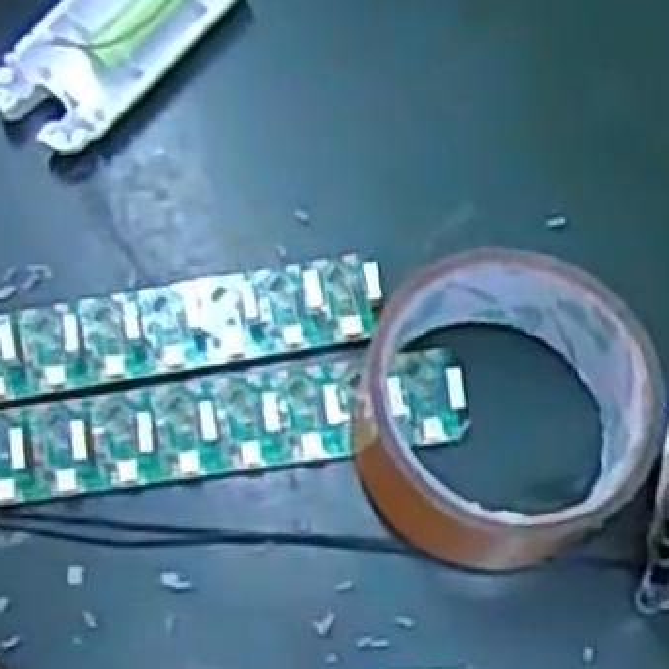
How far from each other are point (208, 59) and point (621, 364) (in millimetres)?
183

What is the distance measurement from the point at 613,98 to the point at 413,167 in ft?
0.239

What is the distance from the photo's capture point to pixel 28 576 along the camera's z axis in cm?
46.9

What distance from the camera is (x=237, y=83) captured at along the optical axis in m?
0.528

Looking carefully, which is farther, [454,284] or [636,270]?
[636,270]

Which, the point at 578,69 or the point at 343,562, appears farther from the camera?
the point at 578,69

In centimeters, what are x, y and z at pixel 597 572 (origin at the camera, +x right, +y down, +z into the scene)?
(8.2, 7.4, 46.8)

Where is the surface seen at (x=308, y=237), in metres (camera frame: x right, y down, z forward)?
(-0.009, -0.033, 0.506)

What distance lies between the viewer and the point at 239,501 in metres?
0.477

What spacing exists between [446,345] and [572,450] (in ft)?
0.175

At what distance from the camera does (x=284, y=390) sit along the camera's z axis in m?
0.480

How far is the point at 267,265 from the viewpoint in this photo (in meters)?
0.498

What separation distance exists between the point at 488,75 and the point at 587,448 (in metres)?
0.137

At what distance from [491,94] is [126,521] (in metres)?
0.194

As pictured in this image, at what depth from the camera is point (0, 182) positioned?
1.685ft

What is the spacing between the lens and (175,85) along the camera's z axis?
1.721 feet

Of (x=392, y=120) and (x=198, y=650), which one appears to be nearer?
(x=198, y=650)

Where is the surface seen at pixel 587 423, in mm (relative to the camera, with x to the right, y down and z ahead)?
(83, 29, 488)

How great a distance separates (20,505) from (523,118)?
0.214 meters

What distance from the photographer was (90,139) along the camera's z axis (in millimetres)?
514

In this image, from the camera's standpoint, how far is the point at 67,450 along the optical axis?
0.475m
